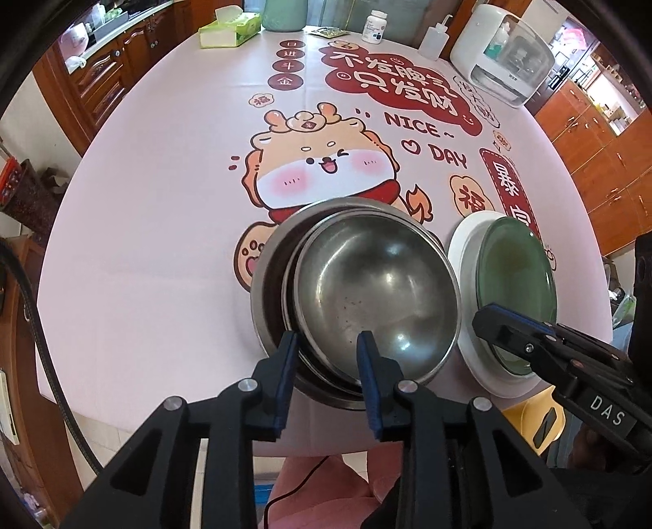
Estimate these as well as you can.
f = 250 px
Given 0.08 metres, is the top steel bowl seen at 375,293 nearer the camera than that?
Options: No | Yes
No

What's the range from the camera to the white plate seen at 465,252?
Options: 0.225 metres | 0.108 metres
0.225 metres

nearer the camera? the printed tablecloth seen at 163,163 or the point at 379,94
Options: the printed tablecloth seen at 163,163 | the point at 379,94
the printed tablecloth seen at 163,163

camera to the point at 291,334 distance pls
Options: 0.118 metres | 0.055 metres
0.118 metres

